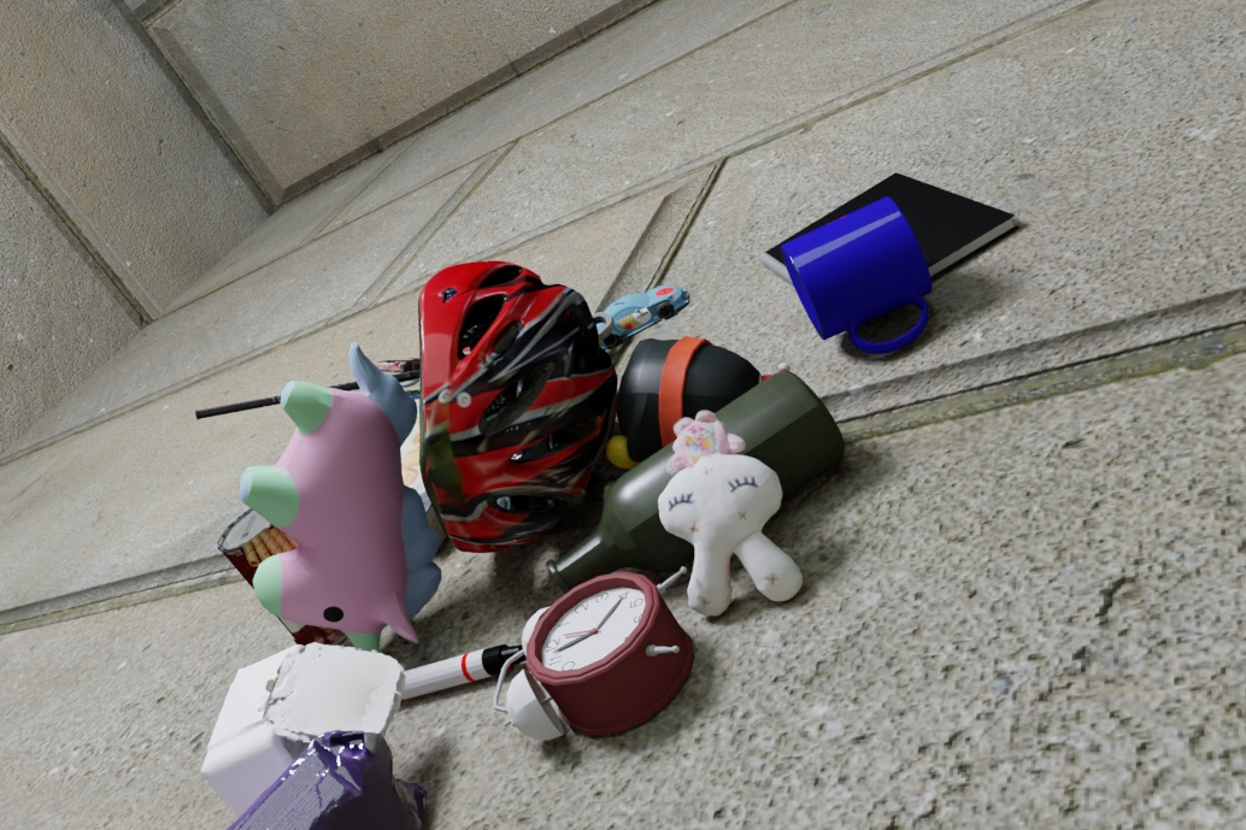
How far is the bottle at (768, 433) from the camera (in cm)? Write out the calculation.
Opposite edges: (555, 581), (825, 407)
Actual span ≈ 21.4 cm
Apparent span = √((825 − 555)² + (581 − 407)²) = 321 px
Focal length ≈ 1110 px
Distance from the camera = focal length × actual span ÷ apparent span = 1110 × 21.4 ÷ 321 = 74.0 cm
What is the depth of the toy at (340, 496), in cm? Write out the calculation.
Opposite edges: (355, 343), (400, 637)
Actual span ≈ 22.7 cm
Apparent span = √((400 − 355)² + (637 − 343)²) = 297 px
Distance from the camera = focal length × actual span ÷ apparent span = 1110 × 22.7 ÷ 297 = 84.8 cm
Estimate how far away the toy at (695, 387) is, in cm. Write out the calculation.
Opposite edges: (607, 458), (752, 363)
Actual span ≈ 12.7 cm
Apparent span = √((752 − 607)² + (458 − 363)²) = 173 px
Distance from the camera = focal length × actual span ÷ apparent span = 1110 × 12.7 ÷ 173 = 81.5 cm
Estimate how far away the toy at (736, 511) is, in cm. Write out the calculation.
Opposite edges: (678, 419), (724, 612)
Actual span ≈ 12.1 cm
Apparent span = √((724 − 678)² + (612 − 419)²) = 198 px
Distance from the camera = focal length × actual span ÷ apparent span = 1110 × 12.1 ÷ 198 = 67.8 cm
